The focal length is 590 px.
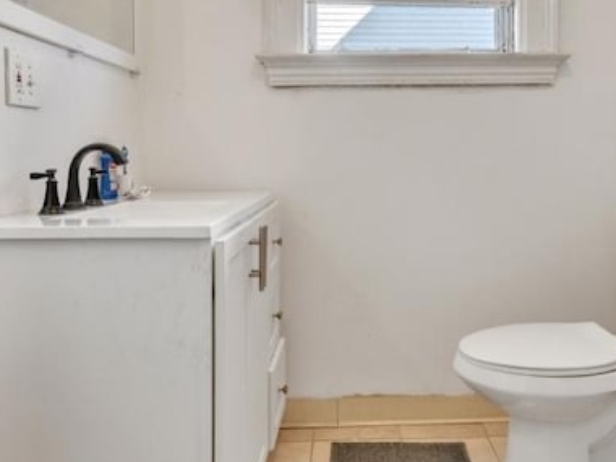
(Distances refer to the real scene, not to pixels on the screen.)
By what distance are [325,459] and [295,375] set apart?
1.04 feet

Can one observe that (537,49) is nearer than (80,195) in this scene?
No

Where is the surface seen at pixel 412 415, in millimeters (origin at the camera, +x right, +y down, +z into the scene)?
(364, 635, 2036)

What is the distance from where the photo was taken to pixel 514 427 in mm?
1535

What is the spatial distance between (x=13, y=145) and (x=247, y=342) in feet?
2.13

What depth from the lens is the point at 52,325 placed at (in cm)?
104

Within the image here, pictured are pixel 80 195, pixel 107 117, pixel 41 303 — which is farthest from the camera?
pixel 107 117

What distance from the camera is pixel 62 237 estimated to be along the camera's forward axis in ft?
3.38

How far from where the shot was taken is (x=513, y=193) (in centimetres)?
197

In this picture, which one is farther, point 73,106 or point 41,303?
point 73,106

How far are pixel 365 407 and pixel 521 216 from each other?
850mm

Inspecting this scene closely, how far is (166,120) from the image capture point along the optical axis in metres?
2.02

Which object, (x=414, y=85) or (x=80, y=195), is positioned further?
(x=414, y=85)

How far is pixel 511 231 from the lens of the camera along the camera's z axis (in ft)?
6.49

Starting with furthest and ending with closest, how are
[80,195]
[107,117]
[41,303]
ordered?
[107,117] → [80,195] → [41,303]

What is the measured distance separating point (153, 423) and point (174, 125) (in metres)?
1.21

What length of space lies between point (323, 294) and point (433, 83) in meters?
0.81

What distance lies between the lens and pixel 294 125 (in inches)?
78.6

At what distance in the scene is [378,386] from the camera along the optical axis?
204cm

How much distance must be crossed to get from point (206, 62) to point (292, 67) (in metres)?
0.30

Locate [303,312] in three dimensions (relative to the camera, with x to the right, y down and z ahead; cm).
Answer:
(-1, 28, 204)

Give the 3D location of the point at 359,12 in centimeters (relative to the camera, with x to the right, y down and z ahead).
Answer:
(18, -77, 201)

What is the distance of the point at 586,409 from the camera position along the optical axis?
1422mm
